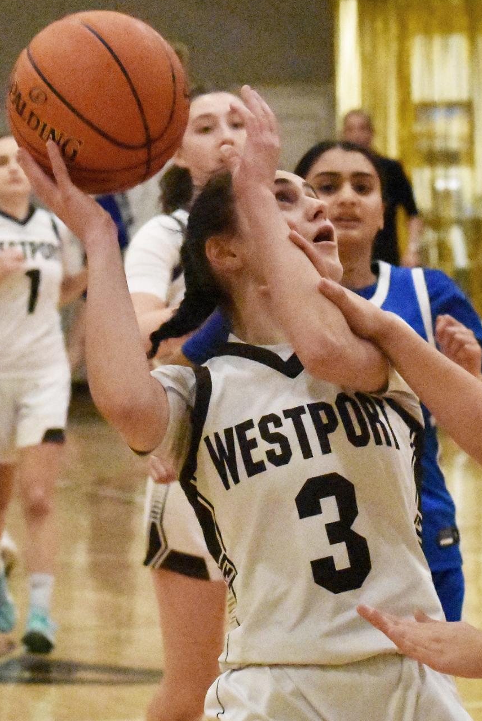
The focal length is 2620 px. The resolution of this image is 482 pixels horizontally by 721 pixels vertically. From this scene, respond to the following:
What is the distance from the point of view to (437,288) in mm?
5327

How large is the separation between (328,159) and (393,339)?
2.22 meters

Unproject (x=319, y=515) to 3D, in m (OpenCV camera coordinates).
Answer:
(0.11, 0.22, 3.68)

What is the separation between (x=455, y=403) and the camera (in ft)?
11.5

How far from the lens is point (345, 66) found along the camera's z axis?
25.9m

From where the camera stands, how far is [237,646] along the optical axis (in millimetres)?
3708

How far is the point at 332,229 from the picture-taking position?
389 centimetres

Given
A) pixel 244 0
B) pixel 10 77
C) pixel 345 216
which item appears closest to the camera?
pixel 10 77

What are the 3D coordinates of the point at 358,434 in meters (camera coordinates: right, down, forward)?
(0.17, 0.11, 3.75)

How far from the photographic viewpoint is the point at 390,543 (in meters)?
3.72

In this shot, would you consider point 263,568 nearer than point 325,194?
Yes

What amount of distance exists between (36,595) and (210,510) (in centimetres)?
546

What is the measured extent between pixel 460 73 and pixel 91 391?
22794mm

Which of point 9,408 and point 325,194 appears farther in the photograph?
point 9,408

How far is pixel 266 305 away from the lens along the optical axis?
4055 mm

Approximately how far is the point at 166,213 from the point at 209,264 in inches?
82.7

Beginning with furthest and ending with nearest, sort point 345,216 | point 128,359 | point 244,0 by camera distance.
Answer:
point 244,0 > point 345,216 > point 128,359

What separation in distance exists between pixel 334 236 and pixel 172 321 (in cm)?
48

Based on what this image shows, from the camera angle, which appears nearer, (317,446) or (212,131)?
(317,446)

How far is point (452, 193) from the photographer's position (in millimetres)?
26310

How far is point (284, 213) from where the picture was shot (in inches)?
153

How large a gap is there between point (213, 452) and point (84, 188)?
465mm

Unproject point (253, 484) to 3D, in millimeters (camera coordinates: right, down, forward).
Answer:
(18, 175, 3710)
